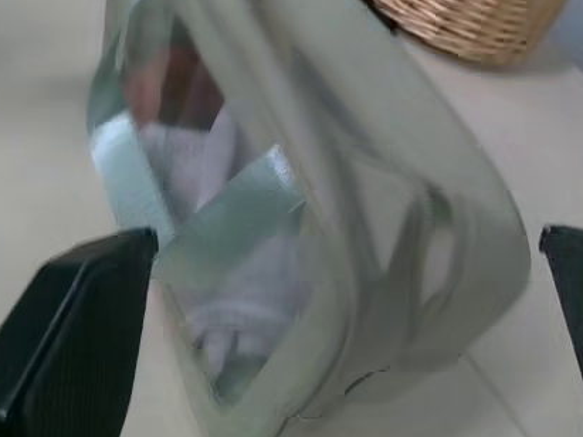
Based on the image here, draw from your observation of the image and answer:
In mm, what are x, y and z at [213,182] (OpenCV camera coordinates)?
(-33, -15, 237)

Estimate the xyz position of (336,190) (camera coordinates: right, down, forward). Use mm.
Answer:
(13, -8, 163)

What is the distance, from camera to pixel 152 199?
0.836ft

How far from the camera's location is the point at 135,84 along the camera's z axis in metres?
0.276

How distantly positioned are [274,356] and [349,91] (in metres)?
0.099

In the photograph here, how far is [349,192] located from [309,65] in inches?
2.68

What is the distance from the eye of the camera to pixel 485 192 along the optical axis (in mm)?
196

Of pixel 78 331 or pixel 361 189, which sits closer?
pixel 78 331

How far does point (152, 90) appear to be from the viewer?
271 millimetres

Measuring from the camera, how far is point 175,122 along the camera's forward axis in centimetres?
26.5

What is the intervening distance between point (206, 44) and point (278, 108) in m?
0.054

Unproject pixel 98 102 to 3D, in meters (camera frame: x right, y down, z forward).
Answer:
(-0.099, -0.060, 0.289)

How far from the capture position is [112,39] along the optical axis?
28.4cm

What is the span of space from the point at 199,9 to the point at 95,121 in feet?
0.334

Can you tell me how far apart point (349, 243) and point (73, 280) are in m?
0.097

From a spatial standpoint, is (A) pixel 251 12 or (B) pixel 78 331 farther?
(A) pixel 251 12

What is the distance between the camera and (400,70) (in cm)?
22.3

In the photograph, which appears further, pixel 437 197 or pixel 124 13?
pixel 124 13

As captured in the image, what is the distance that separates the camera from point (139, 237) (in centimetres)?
9.4

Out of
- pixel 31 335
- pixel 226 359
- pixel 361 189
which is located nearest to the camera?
pixel 31 335

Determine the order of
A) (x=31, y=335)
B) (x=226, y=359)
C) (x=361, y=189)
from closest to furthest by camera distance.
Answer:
(x=31, y=335), (x=361, y=189), (x=226, y=359)

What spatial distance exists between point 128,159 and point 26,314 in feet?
0.687

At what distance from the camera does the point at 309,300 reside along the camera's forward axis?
17.4 cm
